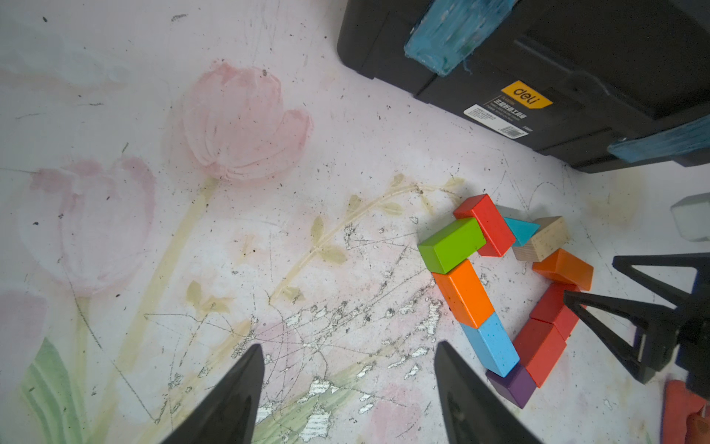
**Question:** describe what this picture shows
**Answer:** A wrist camera looks down at a worn floral-patterned surface where colored blocks sit in a rough loop near a black case, with an open gripper at the bottom edge and another black gripper reaching in from the right.

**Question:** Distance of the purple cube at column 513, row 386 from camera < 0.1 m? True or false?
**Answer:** false

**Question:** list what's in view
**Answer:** Colored blocks, a black case with a label, dark gripper fingers at the bottom, another black gripper on the right, and a scuffed surface with a flower print.

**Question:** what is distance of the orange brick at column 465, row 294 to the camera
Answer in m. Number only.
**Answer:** 0.248

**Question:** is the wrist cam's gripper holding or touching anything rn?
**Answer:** Nothing, the jaws are open and empty.

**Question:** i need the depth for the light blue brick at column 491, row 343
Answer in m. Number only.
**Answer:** 0.253

